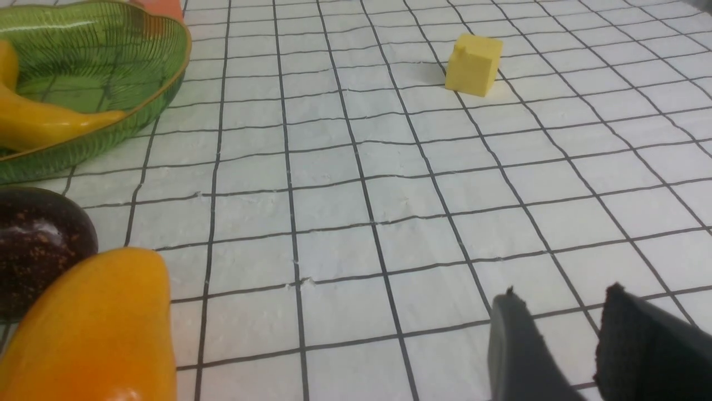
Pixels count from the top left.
Q: Can you estimate how far point (492, 131) is from point (624, 210) (millimetres)?
A: 113 mm
Q: Can you estimate how far point (489, 56) is from point (273, 333) (millimetres)?
A: 283 mm
Q: Can you estimate how far point (48, 126) is from point (38, 206) (millimetres)?
A: 126 mm
Q: How far does the camera sit from point (492, 131) (millimetres)?
A: 400 mm
